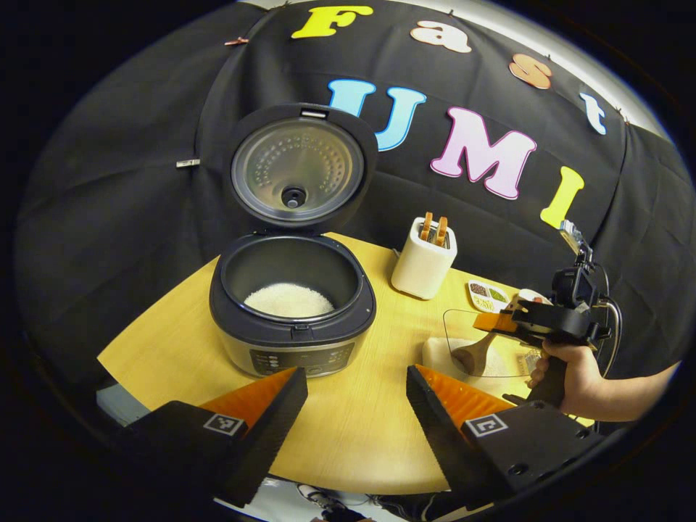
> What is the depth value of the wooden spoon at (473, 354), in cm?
32.6 centimetres
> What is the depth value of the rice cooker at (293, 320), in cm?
25.1 centimetres
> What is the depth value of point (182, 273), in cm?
85.8 centimetres
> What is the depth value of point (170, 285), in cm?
80.2 centimetres
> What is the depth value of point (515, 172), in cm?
58.5 centimetres
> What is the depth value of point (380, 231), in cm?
80.6 centimetres
